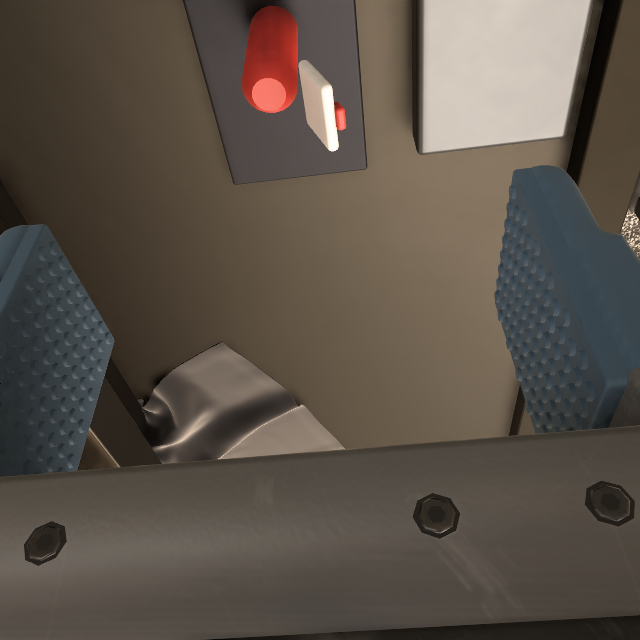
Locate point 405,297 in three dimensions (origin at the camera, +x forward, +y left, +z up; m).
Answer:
(0.483, -0.071, 0.019)

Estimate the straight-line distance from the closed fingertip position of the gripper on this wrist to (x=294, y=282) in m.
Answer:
0.338

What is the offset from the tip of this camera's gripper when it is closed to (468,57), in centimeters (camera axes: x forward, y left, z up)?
(18.1, -8.7, 12.9)

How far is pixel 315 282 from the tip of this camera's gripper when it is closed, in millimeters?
338

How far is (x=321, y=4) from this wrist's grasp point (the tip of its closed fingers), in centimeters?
23.3

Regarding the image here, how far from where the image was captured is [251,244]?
438 millimetres

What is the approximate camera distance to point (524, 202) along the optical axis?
10.8cm

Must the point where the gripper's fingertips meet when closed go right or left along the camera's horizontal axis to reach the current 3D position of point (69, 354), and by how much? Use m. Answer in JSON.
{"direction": "left", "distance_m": 0.046}

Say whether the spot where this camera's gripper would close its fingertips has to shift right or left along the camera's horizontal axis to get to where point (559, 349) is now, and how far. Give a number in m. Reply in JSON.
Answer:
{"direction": "right", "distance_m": 0.047}

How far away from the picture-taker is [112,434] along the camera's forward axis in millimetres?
473

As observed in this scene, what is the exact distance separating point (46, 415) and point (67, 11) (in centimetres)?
28.7

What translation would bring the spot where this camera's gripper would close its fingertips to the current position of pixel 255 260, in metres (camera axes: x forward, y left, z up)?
(0.319, 0.043, 0.034)

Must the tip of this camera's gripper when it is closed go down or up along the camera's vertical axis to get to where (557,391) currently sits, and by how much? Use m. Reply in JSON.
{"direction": "down", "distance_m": 0.024}

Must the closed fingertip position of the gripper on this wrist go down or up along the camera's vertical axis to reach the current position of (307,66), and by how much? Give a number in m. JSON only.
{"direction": "up", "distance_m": 0.095}

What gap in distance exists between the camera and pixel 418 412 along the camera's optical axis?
611mm

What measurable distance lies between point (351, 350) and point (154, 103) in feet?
0.894

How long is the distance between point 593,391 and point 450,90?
11.09 inches

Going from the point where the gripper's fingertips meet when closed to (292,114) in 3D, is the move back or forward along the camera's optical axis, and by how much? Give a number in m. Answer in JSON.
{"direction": "forward", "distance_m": 0.220}

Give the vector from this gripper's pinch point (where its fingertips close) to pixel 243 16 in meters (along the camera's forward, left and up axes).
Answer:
(0.179, 0.033, 0.149)

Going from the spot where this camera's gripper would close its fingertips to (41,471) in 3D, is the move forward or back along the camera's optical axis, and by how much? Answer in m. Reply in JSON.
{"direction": "back", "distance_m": 0.021}
